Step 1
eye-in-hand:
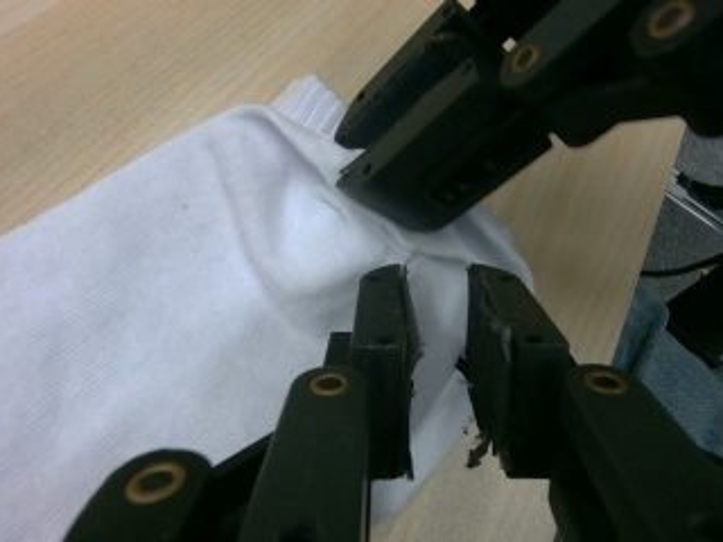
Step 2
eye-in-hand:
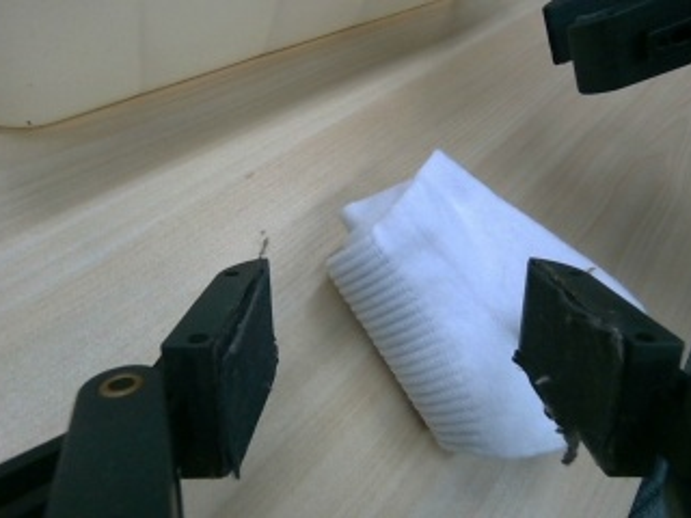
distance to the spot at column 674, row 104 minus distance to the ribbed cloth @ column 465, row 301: 0.192 m
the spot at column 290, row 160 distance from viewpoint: 0.189 m
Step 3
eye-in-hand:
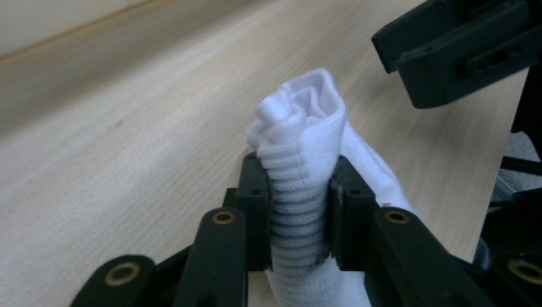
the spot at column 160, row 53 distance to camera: 0.139 m
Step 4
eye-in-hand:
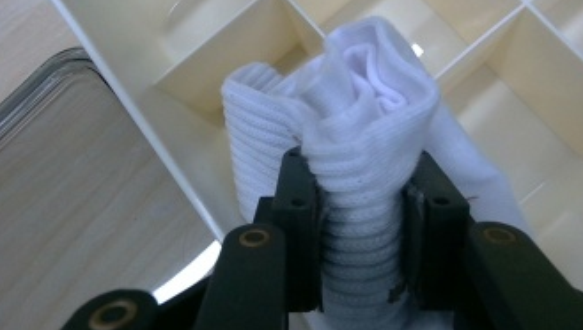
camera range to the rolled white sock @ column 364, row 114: 0.084 m
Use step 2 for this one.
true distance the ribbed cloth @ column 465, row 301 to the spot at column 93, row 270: 0.113 m
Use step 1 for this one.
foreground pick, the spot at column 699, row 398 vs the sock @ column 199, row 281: the sock @ column 199, row 281
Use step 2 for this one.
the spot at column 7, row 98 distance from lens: 0.140 m
